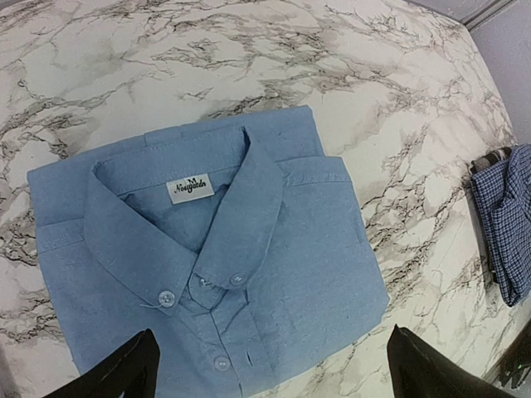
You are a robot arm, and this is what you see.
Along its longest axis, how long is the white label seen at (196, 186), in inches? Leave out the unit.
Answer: 1.3
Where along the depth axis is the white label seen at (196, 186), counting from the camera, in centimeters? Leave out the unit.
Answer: 20.3
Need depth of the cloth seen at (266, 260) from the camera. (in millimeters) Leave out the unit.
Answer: 211
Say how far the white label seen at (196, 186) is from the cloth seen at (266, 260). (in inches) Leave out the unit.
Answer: 3.0
